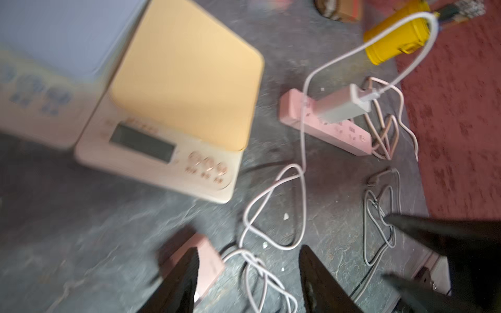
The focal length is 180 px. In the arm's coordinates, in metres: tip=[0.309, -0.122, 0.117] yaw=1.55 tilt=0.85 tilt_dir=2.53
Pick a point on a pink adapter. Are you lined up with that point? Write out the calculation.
Pink adapter: at (209, 259)
Where the gripper would land, going straight down: (194, 225)
Offset right in the picture: about 0.008 m
Offset up in the picture: about -0.025 m
Picture right, in the arm's axes = (cos(yaw), sin(yaw)) = (cos(1.55), sin(1.55)) = (0.021, 1.000)
Picture up, in the arm's axes = (-sin(yaw), cos(yaw)) = (-1.000, 0.021)
Move = offset right * picture right + offset up * picture up = 0.008 * (0.021, 1.000) + (-0.025) * (-1.000, 0.021) = (0.025, 0.007) m
New position = tip + move = (0.309, -0.122) + (0.025, 0.007) = (0.334, -0.115) m
Distance to move = sqrt(0.025^2 + 0.007^2) = 0.026 m
Lined up (within 0.02 m)? 0.026 >= 0.02, so no
